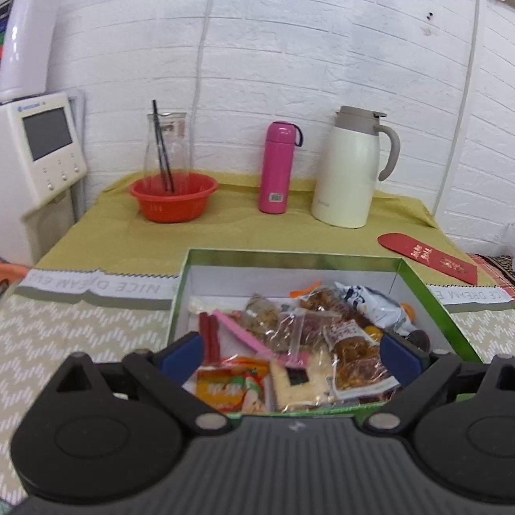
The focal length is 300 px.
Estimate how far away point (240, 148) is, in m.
0.621
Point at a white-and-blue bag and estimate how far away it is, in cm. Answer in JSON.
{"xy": [373, 305], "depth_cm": 31.1}
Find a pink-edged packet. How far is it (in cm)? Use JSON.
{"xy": [247, 337], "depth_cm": 27.7}
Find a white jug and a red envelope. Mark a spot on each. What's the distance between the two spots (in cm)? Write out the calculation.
White jug: pixel (350, 166), depth ≈ 56.8 cm
Red envelope: pixel (429, 258), depth ≈ 55.7 cm
Difference across the image ≈ 24.4 cm
Depth difference = 56.8 - 55.7 = 1.1 cm
Total distance = √(difference across the image² + depth difference²) = √(24.4² + 1.1²) = 24.4 cm
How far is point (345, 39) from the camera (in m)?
0.515
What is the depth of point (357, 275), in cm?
37.9
